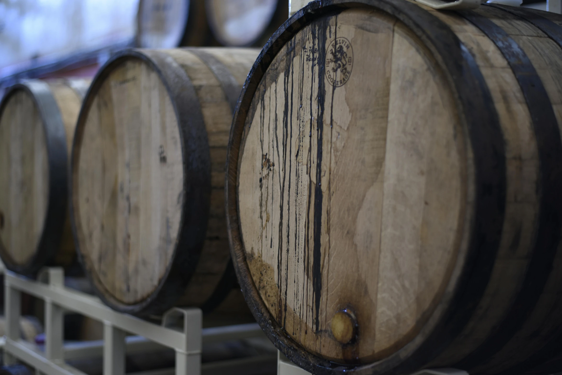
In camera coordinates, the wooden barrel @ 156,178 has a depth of 1.89 metres.
